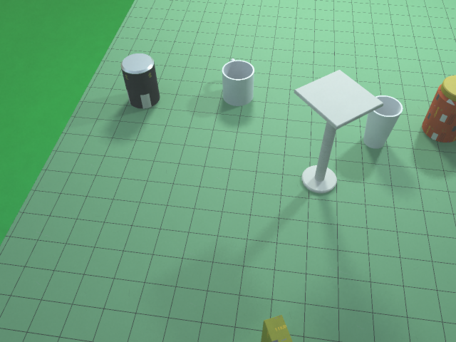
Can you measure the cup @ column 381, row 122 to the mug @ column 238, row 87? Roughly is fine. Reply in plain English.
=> They're about 13 in apart.
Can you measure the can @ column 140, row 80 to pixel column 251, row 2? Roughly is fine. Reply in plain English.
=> They're about 22 in apart.
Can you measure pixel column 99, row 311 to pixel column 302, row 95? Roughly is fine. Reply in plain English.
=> They're about 19 in apart.
